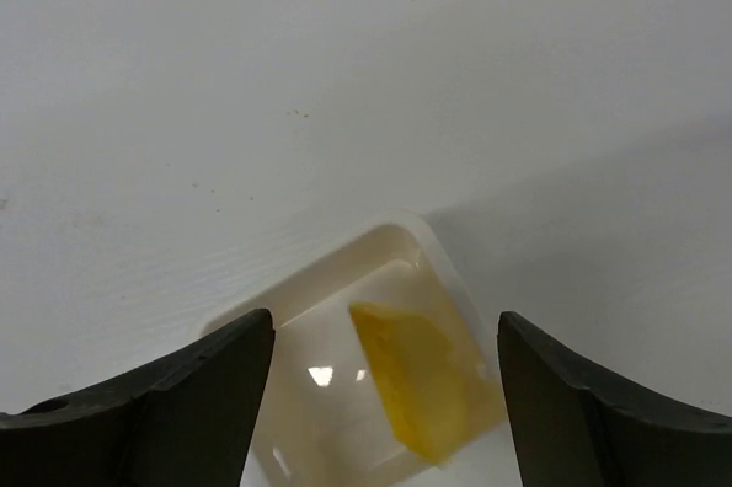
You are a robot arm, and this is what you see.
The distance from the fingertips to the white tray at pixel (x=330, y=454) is 10.0 cm.
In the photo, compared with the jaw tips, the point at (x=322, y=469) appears lower.
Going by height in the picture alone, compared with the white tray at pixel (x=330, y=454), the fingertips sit higher.
